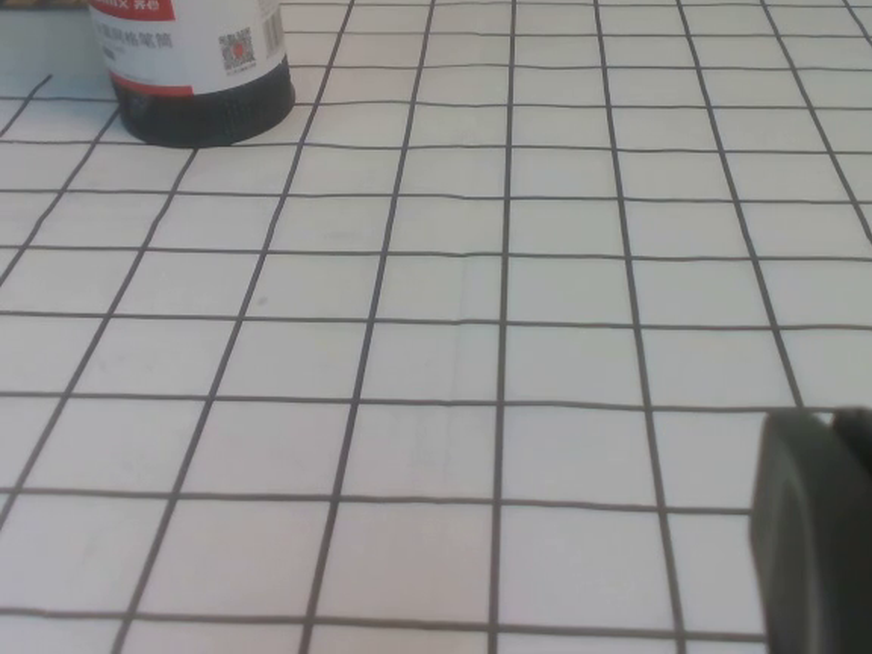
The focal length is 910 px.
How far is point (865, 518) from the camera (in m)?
0.086
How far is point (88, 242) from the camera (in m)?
0.368
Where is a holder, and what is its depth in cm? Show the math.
Pixel: (189, 34)
Endpoints: (98, 45), (280, 14)
Span in pixels = √((280 − 98)² + (45 − 14)²) = 185 px
True span ≈ 7.9 cm
Depth = focal length × true span ÷ span in pixels = 910 × 7.9 ÷ 185 = 38.9 cm
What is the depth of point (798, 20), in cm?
50.3
